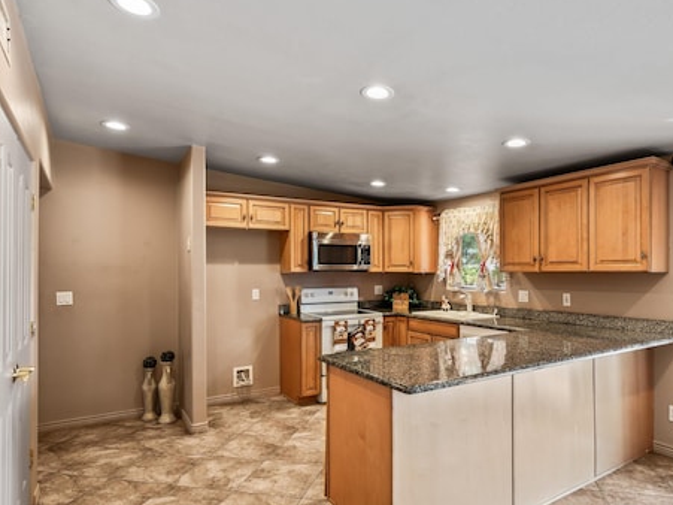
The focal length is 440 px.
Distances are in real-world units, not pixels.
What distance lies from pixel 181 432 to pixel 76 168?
7.99 ft

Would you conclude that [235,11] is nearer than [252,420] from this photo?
Yes

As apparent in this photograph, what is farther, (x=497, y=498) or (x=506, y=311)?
(x=506, y=311)

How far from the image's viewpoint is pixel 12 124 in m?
1.99

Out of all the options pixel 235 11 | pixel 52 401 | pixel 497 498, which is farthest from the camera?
pixel 52 401

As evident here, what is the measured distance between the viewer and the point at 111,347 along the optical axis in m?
4.16

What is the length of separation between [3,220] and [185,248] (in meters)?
2.10

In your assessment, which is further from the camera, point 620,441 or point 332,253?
point 332,253

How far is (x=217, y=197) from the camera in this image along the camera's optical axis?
14.2 feet

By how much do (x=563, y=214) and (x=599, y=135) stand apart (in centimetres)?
85

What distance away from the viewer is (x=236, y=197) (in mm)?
4423

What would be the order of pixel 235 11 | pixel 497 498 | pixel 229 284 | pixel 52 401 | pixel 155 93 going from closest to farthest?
1. pixel 235 11
2. pixel 497 498
3. pixel 155 93
4. pixel 52 401
5. pixel 229 284

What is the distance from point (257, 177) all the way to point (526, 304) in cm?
307

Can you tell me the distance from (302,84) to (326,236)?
100.0 inches

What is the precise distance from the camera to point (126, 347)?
13.9ft

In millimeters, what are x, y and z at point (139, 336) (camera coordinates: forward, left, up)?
(4280, 1815, -796)

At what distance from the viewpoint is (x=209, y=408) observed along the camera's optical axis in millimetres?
4443

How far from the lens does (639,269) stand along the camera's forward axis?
2998mm

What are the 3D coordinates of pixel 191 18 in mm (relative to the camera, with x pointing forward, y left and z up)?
(1839, 556, 910)

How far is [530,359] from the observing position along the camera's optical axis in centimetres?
225

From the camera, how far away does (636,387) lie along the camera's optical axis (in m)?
2.99

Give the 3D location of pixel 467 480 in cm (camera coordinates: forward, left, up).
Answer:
(209, -66, -114)

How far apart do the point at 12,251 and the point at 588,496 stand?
10.9ft
